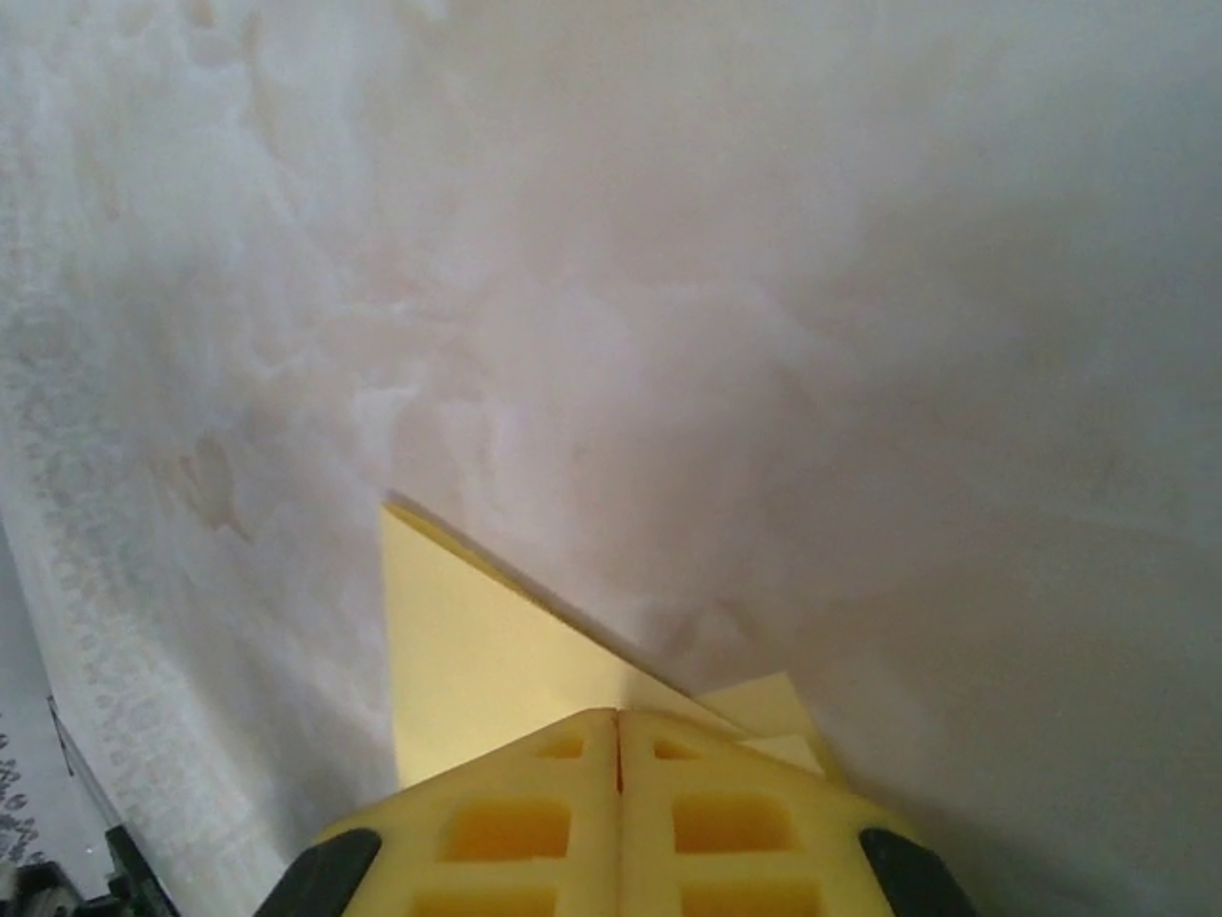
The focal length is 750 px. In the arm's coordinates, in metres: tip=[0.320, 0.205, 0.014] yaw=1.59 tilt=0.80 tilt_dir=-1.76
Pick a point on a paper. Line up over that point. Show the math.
Paper: pixel (478, 650)
Spot straight below the gripper: (637, 736)
Error right in the image: about -0.031 m
Error up in the image: about 0.000 m
Image right, in the arm's axes = (cos(yaw), sin(yaw)) = (cos(1.59), sin(1.59)) = (-0.019, 1.000)
Image up, in the arm's axes = (-sin(yaw), cos(yaw)) = (-1.000, -0.019)
Move = error right * image right + error up * image up = -0.031 * (-0.019, 1.000) + 0.000 * (-1.000, -0.019) = (0.001, -0.031) m
Goal = tip + move = (0.320, 0.205) + (0.001, -0.031) = (0.321, 0.174) m
Distance to move = sqrt(0.001^2 + (-0.031)^2) = 0.031 m
Lined up already (within 0.02 m)? 0.031 >= 0.02, so no
